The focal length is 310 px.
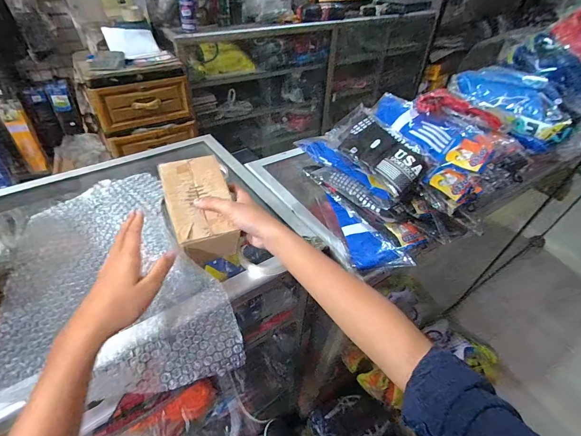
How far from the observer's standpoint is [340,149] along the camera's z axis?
0.60 meters

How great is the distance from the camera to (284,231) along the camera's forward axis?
0.40 m

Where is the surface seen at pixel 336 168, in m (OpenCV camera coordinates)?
(0.087, -0.094, 0.604)

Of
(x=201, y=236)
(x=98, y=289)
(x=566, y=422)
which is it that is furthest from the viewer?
(x=566, y=422)

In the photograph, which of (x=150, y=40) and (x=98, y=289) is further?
(x=150, y=40)

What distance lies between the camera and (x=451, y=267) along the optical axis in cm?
166.2

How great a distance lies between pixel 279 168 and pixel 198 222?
0.966 ft

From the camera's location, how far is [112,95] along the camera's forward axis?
4.399 feet

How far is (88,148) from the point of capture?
4.860 feet

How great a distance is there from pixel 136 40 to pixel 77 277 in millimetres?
1450

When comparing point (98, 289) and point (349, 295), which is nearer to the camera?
point (98, 289)

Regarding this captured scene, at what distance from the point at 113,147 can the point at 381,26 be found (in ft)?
6.49

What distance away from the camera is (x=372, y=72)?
2614 mm

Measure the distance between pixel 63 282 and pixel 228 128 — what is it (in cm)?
162.7

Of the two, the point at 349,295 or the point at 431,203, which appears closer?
the point at 349,295

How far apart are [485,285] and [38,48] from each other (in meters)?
2.37

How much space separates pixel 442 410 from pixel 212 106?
185.0 cm

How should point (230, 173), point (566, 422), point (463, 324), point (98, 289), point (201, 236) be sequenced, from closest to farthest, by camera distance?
point (98, 289)
point (201, 236)
point (230, 173)
point (566, 422)
point (463, 324)

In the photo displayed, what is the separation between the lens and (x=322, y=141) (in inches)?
24.90

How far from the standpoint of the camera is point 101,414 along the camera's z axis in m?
0.42

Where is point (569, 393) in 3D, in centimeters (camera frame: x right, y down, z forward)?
(127.2, 80.1, 143.1)

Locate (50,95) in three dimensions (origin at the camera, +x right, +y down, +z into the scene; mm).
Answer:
(-1160, -593, 1512)

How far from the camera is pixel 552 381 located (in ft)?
4.75
